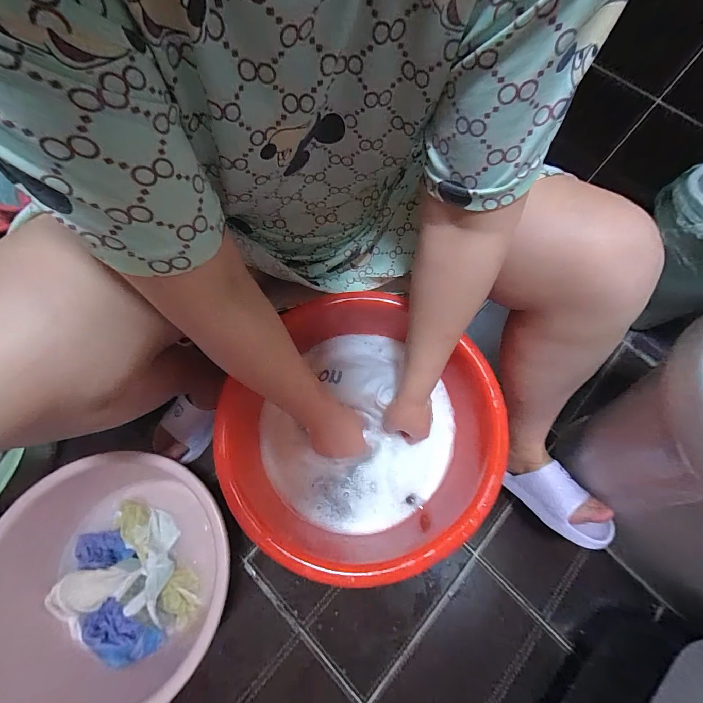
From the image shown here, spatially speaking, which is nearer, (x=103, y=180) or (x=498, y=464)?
(x=103, y=180)

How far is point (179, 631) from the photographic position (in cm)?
53.4

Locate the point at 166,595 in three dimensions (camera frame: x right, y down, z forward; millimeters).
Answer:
(-300, 395, 533)

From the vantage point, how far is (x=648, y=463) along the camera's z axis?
43.0 cm

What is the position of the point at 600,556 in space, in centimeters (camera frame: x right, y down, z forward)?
(47.2, 39.0, 62.5)

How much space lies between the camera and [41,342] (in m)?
0.25

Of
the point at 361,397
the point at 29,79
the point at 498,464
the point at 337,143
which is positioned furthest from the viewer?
the point at 361,397

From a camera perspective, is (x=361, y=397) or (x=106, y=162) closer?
(x=106, y=162)

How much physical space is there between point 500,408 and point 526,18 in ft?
1.17

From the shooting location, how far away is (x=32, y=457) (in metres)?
0.62

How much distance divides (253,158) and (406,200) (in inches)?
8.57

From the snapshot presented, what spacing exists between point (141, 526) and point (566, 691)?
760 mm

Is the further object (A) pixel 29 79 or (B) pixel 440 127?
(B) pixel 440 127

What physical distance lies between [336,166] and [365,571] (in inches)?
16.33

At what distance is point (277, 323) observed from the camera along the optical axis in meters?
0.34

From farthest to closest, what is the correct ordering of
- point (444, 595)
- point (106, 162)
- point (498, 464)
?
point (444, 595) > point (498, 464) > point (106, 162)

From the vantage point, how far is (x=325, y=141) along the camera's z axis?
289mm

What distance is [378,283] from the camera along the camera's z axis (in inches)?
18.27

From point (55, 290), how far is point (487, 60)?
1.158 feet

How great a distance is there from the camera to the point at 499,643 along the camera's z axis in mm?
587

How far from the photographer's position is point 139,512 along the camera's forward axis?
581 millimetres

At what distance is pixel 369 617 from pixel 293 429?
1.236 ft

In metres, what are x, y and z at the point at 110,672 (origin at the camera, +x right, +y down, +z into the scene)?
(-0.401, 0.535, 0.548)
